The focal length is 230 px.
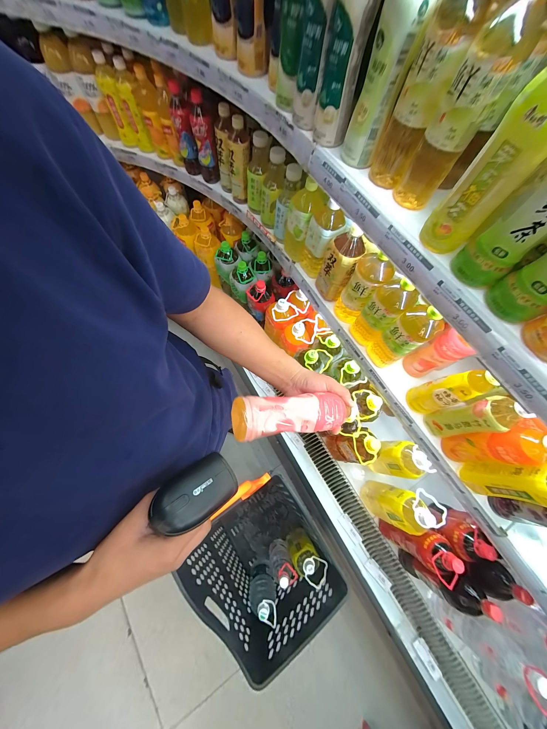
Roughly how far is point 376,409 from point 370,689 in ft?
5.100

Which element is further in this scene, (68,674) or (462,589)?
(68,674)

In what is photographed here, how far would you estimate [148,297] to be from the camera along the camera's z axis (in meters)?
0.225

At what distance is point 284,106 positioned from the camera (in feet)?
1.643

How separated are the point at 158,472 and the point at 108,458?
78 mm

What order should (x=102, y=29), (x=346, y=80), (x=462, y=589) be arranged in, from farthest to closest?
(x=102, y=29) > (x=462, y=589) > (x=346, y=80)

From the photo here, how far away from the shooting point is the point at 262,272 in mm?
962

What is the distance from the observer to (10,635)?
22.6 centimetres

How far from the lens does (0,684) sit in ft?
3.406

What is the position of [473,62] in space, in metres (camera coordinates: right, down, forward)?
(0.227, -0.343, 0.262)

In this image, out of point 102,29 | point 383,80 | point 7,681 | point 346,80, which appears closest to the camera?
point 383,80

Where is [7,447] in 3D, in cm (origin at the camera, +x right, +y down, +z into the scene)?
(-17.4, 5.4, 15.1)

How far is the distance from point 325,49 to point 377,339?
1.793 ft

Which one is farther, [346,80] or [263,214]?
[263,214]

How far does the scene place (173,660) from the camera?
3.658 ft

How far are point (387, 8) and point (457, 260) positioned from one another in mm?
331

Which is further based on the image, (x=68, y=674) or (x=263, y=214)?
(x=68, y=674)

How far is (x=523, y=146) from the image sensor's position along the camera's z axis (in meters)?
0.241

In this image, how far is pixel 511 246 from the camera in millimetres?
287

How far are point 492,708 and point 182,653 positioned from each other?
1.256 metres

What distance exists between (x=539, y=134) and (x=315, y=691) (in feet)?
6.823

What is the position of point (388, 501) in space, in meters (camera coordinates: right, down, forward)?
(0.352, 0.420, 0.706)

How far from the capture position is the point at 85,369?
18.2 centimetres
